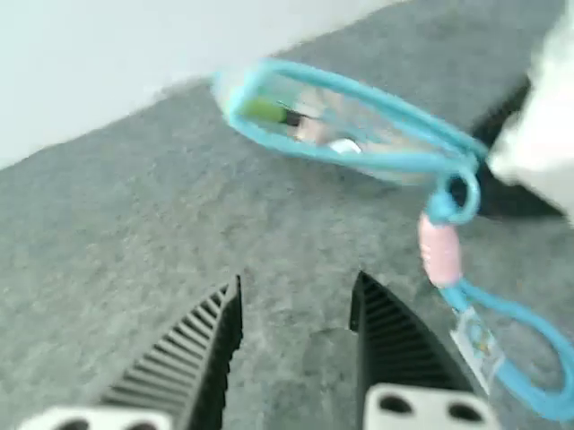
which is deeper the surface at (90, 168) or the surface at (414, 398)
The surface at (90, 168) lies farther out.
Q: distance between the surface at (90, 168) and the surface at (547, 135) (centimeters)?
About 38.7 centimeters apart.
Could you estimate how much farther the surface at (488, 376) is from the camera than the surface at (391, 316) (centimeters)?
About 9.6 centimeters.
Roughly how much farther back than the surface at (547, 135) is the surface at (524, 388) (centimeters)?
Approximately 7.7 centimeters.
Need depth of the surface at (538, 166) from the camera. Answer in centimeters.
The camera is 11.9 centimeters from the surface at (538, 166).
how far away is the surface at (414, 398) from the surface at (488, 376)
Answer in centimeters.
It's about 15.6 centimeters.
